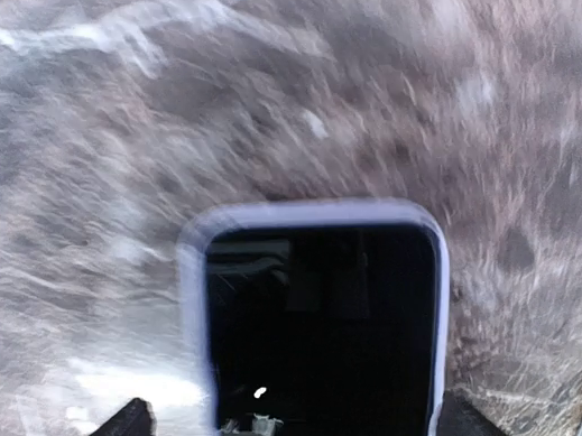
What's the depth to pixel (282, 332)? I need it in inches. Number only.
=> 4.3
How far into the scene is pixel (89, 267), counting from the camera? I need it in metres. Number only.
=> 0.126
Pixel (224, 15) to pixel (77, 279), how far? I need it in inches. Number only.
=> 4.3
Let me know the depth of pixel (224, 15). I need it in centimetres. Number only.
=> 12.1
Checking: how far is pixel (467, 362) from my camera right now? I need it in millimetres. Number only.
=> 114
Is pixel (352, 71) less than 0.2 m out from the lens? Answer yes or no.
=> yes
